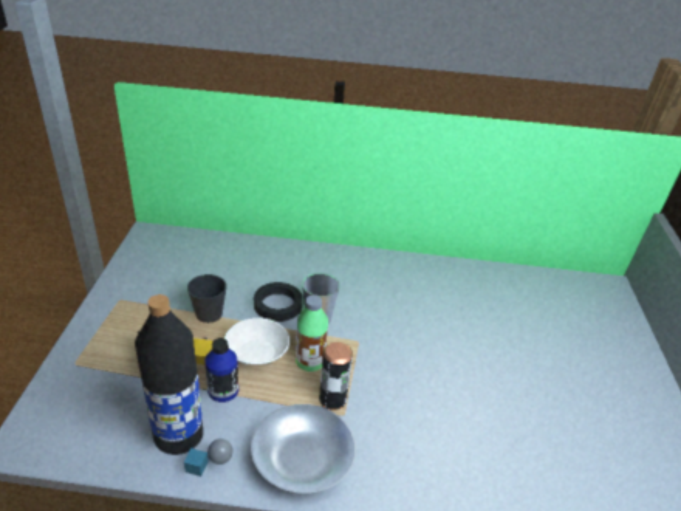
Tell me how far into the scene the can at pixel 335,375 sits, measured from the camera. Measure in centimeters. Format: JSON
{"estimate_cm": 103.0}
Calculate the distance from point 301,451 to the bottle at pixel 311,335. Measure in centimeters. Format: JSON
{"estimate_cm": 21.4}
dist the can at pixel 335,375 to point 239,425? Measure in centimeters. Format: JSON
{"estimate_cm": 19.9}
